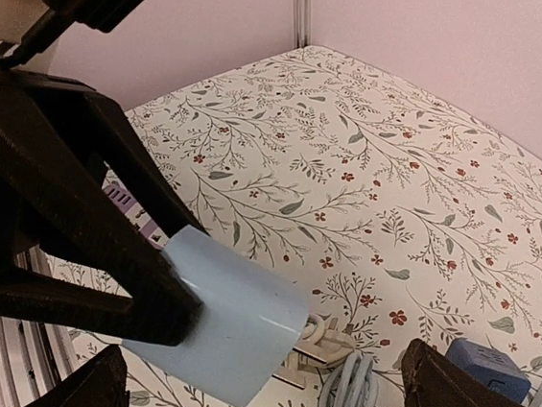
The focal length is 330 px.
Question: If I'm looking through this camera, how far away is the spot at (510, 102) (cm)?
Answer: 44.8 cm

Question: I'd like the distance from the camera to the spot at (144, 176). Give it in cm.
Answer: 10.2 cm

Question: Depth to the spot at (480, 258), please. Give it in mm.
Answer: 321 mm

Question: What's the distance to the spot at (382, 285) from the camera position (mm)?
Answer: 310 mm

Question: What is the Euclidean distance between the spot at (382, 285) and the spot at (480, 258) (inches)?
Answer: 5.1 in

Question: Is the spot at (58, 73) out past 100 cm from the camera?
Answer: no

